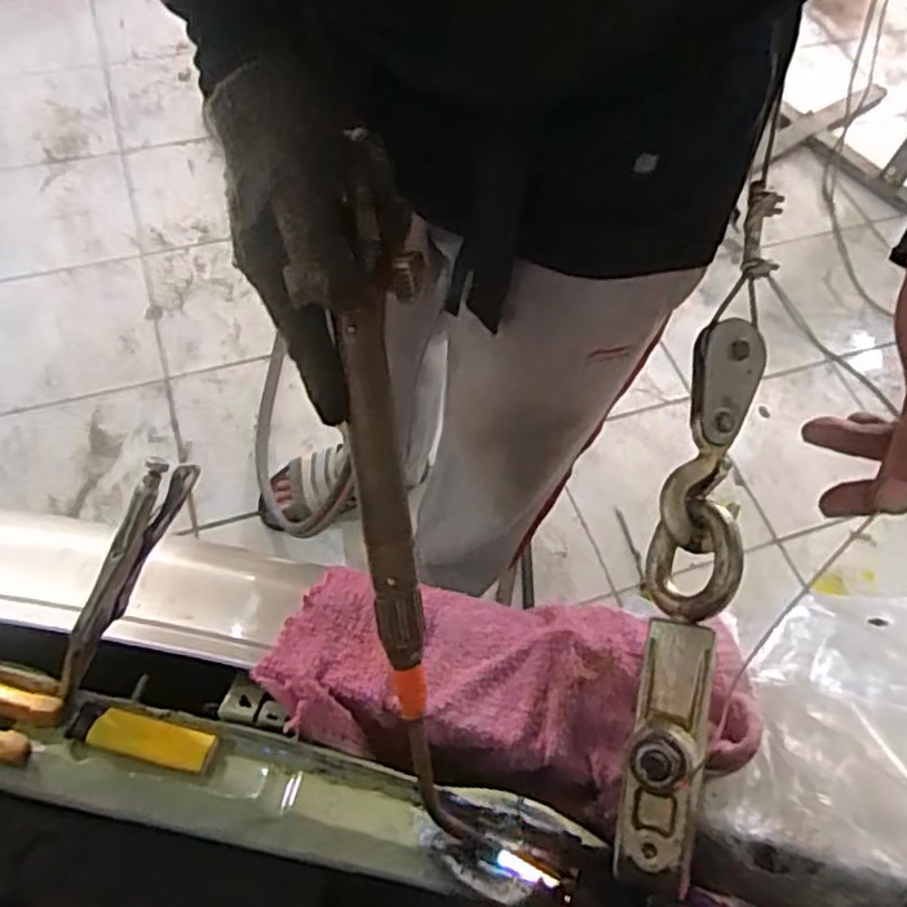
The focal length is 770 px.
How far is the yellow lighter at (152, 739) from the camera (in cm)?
43.3
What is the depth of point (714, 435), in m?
0.436
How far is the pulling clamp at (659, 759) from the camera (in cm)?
40.3
